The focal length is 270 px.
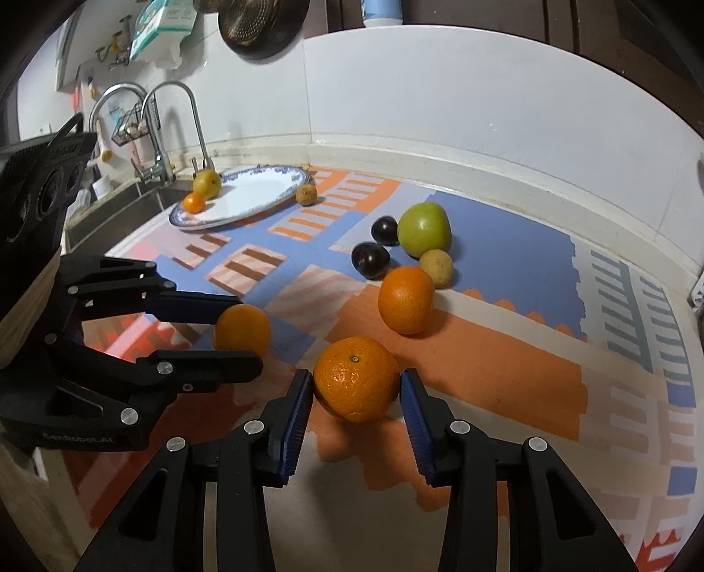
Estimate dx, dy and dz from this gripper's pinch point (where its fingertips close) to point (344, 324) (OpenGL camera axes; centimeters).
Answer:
(-0.9, 2.2, -5.3)

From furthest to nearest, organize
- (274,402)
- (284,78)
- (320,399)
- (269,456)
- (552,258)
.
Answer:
(284,78) → (552,258) → (320,399) → (274,402) → (269,456)

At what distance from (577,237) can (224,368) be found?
0.398 metres

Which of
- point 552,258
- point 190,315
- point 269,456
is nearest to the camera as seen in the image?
point 269,456

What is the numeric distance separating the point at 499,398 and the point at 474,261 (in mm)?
132

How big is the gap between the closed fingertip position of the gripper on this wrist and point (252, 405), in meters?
0.066

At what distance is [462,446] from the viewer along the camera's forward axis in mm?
67

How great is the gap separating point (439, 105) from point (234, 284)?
336 millimetres

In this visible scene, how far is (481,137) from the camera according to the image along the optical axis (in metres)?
0.284

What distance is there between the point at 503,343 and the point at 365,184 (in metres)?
0.282

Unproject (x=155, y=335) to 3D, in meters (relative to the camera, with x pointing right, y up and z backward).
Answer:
(-0.166, -0.027, -0.180)

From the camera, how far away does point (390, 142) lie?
0.356 meters

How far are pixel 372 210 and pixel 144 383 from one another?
281 mm

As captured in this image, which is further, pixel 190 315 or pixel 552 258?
pixel 552 258

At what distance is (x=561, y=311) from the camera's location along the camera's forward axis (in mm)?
181

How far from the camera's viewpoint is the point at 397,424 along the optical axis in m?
0.132

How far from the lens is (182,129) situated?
553 millimetres

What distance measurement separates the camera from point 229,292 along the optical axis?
21.0cm

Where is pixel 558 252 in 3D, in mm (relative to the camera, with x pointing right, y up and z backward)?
(225, 56, -237)

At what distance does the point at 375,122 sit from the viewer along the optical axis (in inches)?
13.57

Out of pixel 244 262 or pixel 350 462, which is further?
pixel 244 262

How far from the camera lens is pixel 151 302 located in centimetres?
11.6

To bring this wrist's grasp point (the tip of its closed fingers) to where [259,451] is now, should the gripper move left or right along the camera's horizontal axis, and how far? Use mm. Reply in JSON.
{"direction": "left", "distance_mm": 30}

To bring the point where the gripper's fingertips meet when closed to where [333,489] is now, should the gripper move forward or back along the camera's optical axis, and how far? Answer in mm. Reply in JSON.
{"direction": "back", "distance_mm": 20}

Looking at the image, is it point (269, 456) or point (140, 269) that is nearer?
point (269, 456)

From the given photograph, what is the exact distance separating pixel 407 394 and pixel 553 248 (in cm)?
26.4

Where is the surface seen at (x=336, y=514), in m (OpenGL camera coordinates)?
(-0.009, -0.100, -0.099)
